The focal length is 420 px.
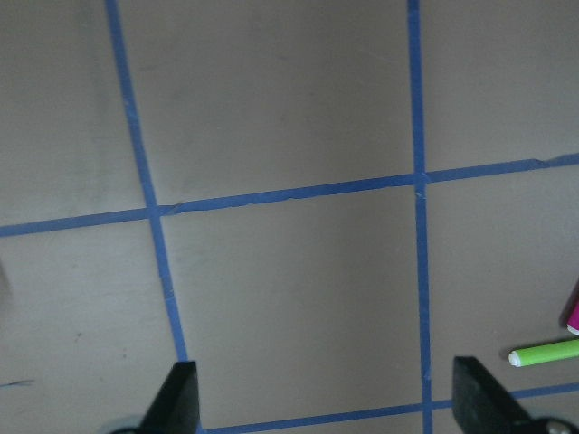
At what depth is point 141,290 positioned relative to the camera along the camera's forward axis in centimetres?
39.3

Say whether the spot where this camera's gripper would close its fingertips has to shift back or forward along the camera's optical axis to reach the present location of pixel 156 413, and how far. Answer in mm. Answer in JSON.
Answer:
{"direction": "back", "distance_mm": 48}

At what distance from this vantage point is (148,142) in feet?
1.173

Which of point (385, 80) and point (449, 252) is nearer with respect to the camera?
point (385, 80)

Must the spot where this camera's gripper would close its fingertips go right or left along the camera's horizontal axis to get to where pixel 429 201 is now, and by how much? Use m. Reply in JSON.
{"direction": "right", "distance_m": 0.111}

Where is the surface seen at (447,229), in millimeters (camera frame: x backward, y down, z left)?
(-382, 11, -142)

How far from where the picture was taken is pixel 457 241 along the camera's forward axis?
386 millimetres

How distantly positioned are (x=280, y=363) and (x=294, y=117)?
23.8 cm

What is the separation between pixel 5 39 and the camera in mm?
334

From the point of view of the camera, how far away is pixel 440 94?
0.352 meters

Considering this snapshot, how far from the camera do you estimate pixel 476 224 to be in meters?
0.382

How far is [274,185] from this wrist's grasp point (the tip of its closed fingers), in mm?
227

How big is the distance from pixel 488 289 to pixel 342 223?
0.155m

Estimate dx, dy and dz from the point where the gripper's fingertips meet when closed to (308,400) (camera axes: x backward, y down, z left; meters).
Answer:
(-0.267, 0.129, -0.006)

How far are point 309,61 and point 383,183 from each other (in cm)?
12.1

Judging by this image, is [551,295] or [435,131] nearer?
[435,131]

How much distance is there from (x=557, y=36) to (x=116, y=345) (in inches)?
18.82

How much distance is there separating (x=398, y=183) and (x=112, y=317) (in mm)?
293

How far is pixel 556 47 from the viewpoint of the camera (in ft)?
1.128

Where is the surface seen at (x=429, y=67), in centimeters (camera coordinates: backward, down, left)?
(-34.6, -12.3, -11.3)

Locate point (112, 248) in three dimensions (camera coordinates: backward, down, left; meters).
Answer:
(-0.381, 0.028, 0.162)

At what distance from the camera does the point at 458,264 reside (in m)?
0.392

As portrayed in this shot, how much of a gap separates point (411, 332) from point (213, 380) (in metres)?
0.201

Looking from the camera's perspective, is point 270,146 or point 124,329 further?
point 124,329

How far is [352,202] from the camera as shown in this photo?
37.4cm
